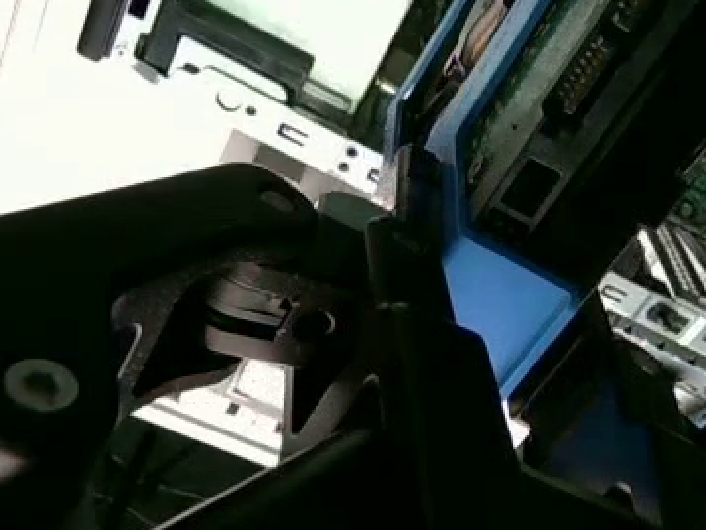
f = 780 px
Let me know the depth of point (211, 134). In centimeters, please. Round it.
50

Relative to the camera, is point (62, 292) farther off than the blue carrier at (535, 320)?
No

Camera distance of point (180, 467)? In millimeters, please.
1747

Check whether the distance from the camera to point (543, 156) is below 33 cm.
Yes

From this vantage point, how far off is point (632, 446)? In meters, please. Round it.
0.10

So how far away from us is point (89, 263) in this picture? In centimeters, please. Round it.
9

